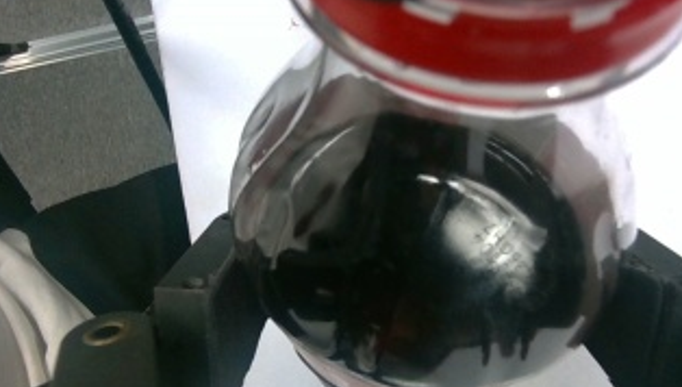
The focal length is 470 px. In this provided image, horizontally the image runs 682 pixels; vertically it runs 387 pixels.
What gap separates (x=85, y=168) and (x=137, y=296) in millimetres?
827

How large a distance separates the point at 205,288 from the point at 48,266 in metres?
0.295

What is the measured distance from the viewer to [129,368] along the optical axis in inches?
2.35

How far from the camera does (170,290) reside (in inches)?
2.69

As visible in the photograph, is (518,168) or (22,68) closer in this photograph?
(518,168)

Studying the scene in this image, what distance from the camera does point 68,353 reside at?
6.3cm

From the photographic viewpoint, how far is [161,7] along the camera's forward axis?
32.3 centimetres

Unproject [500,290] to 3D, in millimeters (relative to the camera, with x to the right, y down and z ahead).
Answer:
(22, 14, 64)

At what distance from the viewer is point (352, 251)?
66 mm

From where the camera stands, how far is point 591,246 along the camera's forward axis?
2.71 inches

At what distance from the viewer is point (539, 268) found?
6.5 centimetres

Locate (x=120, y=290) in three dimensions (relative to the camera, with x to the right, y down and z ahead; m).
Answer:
(-0.139, 0.062, 0.306)

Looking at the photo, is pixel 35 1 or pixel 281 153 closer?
pixel 281 153

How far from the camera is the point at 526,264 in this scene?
0.211ft

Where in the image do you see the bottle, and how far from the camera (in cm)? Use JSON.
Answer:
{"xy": [433, 261], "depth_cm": 6.4}

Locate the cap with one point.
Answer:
(520, 20)

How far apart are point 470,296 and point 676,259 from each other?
41 millimetres

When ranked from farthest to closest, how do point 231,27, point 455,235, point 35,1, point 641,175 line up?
point 35,1 > point 231,27 > point 641,175 > point 455,235

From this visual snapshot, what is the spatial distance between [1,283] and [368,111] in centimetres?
28.3
